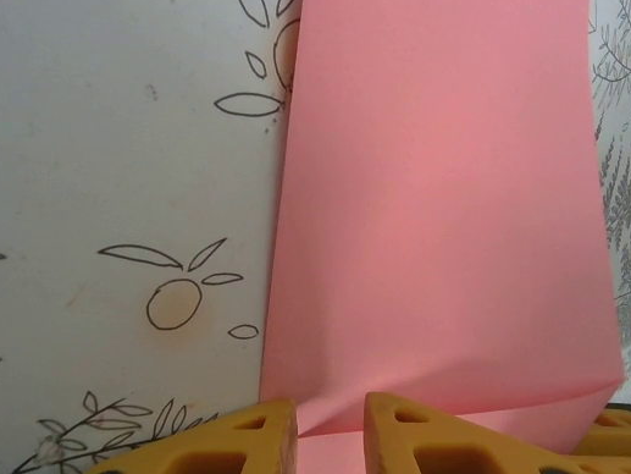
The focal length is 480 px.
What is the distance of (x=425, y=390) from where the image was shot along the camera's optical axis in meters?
0.115

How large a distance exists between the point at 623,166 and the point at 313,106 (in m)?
0.165

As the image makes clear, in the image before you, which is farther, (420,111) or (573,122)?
(573,122)

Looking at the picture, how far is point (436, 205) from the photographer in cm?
10.7

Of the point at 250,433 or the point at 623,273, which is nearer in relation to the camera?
the point at 250,433

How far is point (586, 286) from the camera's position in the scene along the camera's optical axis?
161 mm

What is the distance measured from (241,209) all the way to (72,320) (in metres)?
0.028

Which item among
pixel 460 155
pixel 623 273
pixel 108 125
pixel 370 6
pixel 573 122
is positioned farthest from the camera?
pixel 623 273

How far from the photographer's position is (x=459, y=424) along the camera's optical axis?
0.076 meters

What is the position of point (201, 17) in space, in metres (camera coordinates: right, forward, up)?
(-0.014, 0.061, 0.028)

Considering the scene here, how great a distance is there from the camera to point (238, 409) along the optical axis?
0.085 meters

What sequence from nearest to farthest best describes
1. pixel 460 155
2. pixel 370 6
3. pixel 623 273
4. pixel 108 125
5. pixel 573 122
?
pixel 108 125
pixel 370 6
pixel 460 155
pixel 573 122
pixel 623 273

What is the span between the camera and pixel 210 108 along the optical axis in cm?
6.5

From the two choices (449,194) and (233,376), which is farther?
(449,194)

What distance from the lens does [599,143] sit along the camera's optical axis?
0.164 metres

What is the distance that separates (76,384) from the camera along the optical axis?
64 millimetres

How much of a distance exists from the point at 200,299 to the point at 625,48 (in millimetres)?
162

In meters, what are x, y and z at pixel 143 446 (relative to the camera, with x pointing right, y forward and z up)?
(-0.026, 0.073, -0.032)

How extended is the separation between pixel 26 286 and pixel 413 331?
0.079 m

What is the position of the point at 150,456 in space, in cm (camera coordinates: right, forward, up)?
(-2.4, 6.9, -3.2)

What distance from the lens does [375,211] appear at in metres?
0.094

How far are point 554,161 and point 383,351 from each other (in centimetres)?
7.9

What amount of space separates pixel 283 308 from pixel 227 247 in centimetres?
1.8
